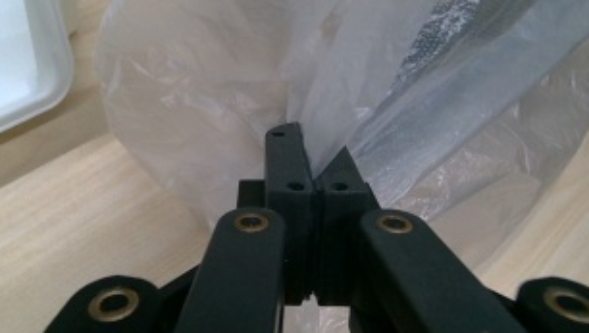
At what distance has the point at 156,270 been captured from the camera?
16.7 centimetres

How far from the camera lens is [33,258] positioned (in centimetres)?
15.5

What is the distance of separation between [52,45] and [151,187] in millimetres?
68

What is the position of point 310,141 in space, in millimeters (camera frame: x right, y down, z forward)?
(4, -7, 113)

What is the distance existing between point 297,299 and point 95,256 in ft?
0.358

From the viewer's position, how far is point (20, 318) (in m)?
0.145

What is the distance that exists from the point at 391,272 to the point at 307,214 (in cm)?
2.4

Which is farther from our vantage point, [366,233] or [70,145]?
[70,145]

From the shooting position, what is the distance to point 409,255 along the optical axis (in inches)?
2.73

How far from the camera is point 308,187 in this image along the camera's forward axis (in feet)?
0.285

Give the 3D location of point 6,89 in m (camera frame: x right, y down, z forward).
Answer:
(-0.128, -0.034, 0.177)

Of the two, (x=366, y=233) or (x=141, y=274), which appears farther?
(x=141, y=274)

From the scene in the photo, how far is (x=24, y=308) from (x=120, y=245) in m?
0.039

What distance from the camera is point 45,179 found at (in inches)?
6.59

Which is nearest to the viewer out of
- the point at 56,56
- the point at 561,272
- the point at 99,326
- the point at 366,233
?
the point at 99,326

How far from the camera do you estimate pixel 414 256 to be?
2.70 inches

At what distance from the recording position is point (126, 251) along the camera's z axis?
0.166m
